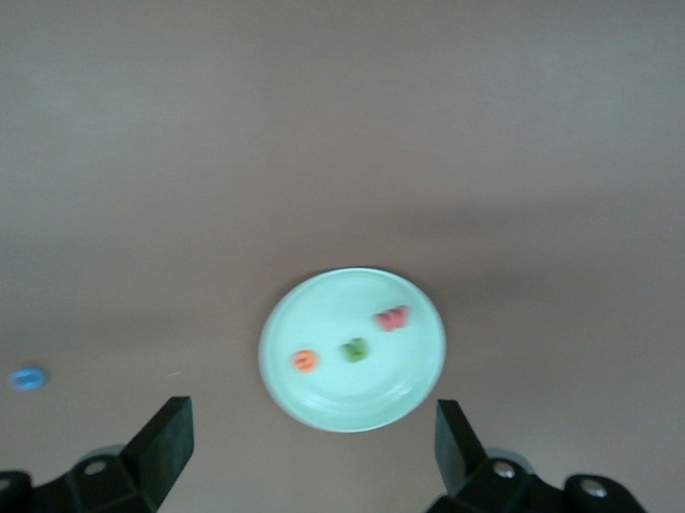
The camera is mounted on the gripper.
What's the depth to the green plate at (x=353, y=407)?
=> 48.8 centimetres
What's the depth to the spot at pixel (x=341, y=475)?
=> 52.1 centimetres
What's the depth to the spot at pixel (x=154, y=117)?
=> 39.6 centimetres
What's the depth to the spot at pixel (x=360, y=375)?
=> 48.2 centimetres
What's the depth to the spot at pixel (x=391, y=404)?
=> 48.5 centimetres
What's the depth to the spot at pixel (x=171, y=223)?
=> 42.3 centimetres
